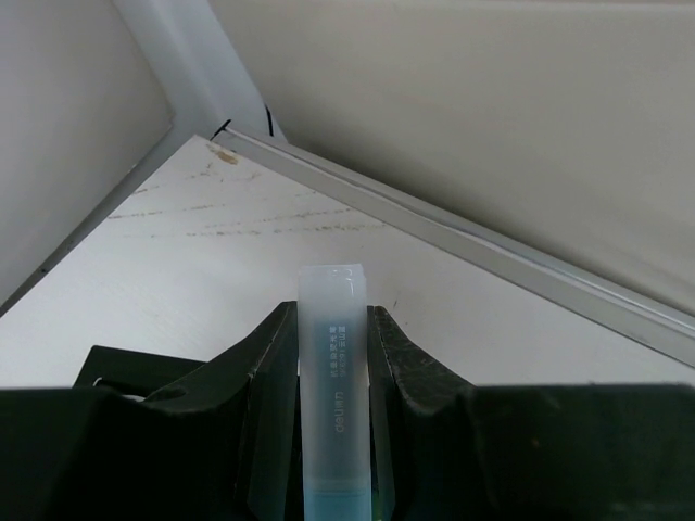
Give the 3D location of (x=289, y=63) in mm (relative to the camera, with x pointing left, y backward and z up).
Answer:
(58, -398, 191)

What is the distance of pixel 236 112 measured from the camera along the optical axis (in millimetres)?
554

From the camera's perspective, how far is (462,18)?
24.7 cm

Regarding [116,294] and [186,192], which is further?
[186,192]

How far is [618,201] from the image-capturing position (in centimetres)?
28.2

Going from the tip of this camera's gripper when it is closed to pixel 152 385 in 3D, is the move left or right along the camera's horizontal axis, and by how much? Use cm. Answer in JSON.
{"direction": "left", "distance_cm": 8.4}

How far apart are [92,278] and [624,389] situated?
433 millimetres

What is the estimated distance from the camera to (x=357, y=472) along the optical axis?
0.457 ft

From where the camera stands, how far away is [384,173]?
44.1cm

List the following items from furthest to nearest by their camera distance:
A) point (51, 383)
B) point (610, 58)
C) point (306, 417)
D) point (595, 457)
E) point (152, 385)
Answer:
point (51, 383)
point (610, 58)
point (152, 385)
point (306, 417)
point (595, 457)

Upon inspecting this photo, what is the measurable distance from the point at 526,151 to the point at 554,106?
4.6 centimetres

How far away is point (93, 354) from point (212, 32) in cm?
37.2

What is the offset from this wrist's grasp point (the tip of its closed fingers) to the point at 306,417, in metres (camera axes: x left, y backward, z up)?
(0.009, 0.007, -0.034)

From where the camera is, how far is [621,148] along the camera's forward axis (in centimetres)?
24.9

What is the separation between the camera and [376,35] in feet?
0.985

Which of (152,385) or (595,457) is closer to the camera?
(595,457)

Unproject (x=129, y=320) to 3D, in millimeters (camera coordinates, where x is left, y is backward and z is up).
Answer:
(187, -358, -46)

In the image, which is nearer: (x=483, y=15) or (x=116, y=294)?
(x=483, y=15)

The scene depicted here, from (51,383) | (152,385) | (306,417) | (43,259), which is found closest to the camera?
(306,417)

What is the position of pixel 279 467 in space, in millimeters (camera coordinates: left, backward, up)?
(17, -99, -47)

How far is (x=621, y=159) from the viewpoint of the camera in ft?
0.834

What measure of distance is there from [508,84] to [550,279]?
6.39 inches

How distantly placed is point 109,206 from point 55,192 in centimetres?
6.2

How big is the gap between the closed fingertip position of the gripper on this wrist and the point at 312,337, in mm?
13

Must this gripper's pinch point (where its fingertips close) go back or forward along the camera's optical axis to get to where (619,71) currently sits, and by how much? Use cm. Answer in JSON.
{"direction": "forward", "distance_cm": 6.5}

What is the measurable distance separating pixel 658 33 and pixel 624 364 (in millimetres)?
213

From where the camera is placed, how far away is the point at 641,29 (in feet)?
0.636
